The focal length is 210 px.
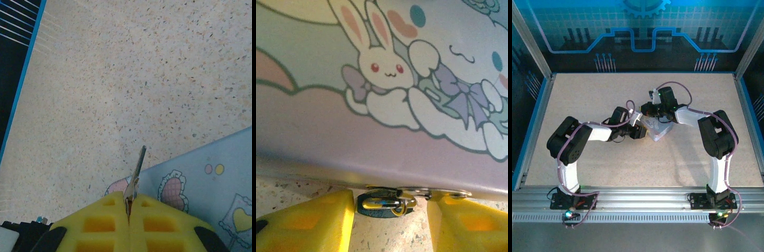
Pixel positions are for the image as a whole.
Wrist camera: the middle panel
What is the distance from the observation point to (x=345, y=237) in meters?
0.081

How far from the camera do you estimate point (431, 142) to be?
0.049 metres

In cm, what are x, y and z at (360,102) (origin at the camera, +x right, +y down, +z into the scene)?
(-0.4, -0.5, 4.2)

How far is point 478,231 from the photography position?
0.058 meters

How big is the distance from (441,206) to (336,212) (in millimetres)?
38

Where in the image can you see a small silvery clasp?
[430,193]

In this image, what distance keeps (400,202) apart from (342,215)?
2.3 centimetres

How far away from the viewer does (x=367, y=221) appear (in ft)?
0.351

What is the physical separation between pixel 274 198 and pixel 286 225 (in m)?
0.033

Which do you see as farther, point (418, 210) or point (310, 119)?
point (418, 210)

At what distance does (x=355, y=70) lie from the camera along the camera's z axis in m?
0.043

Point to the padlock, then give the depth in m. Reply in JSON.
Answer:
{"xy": [381, 203], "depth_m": 0.082}

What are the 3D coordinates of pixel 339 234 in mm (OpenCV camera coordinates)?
(-15, 38, 72)

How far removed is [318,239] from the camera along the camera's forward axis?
0.184 feet

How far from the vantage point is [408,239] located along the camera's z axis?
0.115m

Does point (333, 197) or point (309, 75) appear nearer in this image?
point (309, 75)

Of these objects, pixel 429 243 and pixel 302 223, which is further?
pixel 429 243

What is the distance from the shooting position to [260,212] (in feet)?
0.288

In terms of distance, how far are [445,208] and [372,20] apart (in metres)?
0.064
